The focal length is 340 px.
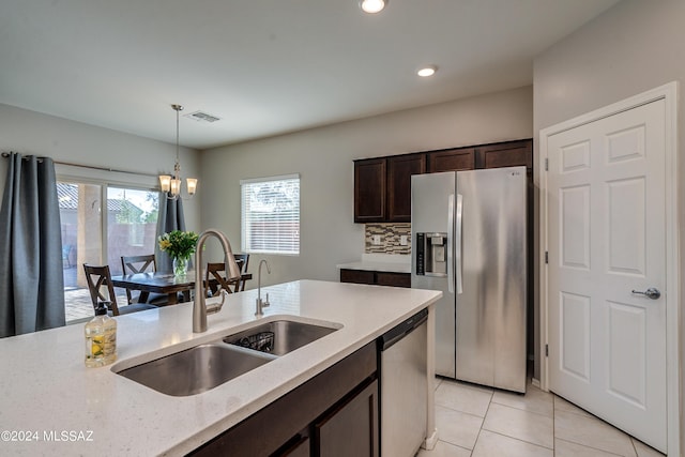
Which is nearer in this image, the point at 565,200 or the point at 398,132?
the point at 565,200

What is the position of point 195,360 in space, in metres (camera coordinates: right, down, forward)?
(-0.55, 0.49, 1.28)

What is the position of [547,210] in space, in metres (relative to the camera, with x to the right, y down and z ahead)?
(1.68, -0.15, 2.81)

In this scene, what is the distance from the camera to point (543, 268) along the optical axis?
285cm

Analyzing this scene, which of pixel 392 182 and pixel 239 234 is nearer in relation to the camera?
pixel 392 182

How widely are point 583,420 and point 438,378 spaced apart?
1.09 metres

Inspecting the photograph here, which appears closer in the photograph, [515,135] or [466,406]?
[466,406]

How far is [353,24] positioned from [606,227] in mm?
2266

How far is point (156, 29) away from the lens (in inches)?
96.5

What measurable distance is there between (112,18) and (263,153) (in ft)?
10.2

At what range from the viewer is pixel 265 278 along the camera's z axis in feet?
17.5

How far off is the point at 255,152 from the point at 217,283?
8.30 ft

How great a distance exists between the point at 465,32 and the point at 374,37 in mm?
670

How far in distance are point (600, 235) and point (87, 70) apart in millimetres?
4388

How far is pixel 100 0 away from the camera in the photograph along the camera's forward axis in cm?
214

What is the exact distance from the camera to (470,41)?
2639 millimetres

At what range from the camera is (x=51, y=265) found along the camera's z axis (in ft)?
13.2

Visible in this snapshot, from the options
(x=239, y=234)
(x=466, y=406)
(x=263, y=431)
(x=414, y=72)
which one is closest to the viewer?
(x=263, y=431)

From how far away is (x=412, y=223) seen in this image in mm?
3188

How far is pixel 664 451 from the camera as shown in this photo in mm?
1990

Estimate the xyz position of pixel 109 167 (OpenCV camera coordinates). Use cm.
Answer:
(-325, -85, 477)

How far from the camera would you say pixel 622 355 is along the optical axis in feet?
7.38

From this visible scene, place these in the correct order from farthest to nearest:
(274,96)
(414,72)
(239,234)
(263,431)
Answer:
(239,234), (274,96), (414,72), (263,431)
